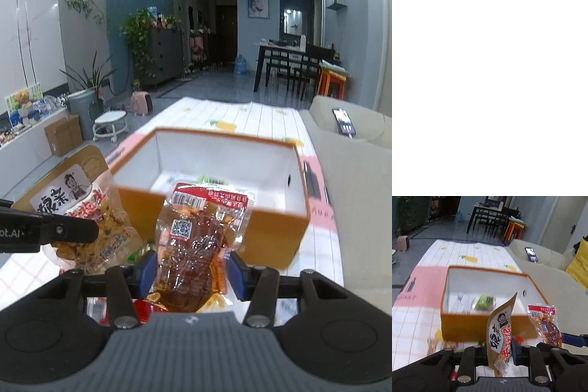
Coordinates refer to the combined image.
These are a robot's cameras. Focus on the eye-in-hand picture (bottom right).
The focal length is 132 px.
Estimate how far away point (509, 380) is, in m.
0.06
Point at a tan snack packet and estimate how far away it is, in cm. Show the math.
Position in the image: (501, 331)
Opposite edges: (486, 332), (511, 335)
Size in pixels = √((511 - 486)² + (335 - 332)²) = 25 px
True size ≈ 2.7 cm
Depth = focal length · true size / size in pixels = 132 · 2.7 / 25 = 14.3 cm
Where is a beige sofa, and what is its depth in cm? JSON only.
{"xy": [564, 291], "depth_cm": 74.4}
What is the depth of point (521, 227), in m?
2.26
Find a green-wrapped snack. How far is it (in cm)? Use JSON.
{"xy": [484, 302], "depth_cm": 41.1}
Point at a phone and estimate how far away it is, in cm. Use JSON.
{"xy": [531, 254], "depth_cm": 99.5}
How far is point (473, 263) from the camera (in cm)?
66.9
